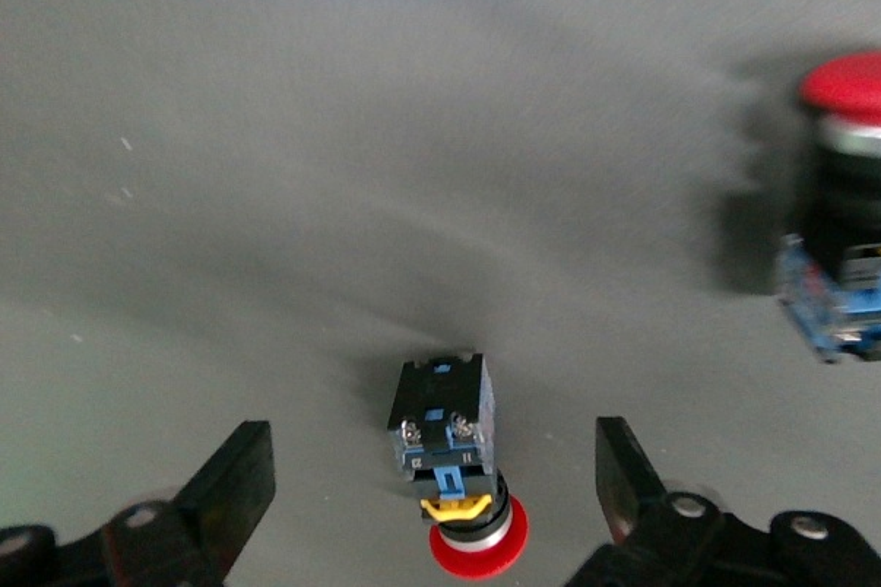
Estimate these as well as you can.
**The red-capped button at (x=878, y=89) within 30 centimetres of the fingers' ends?**
Yes.

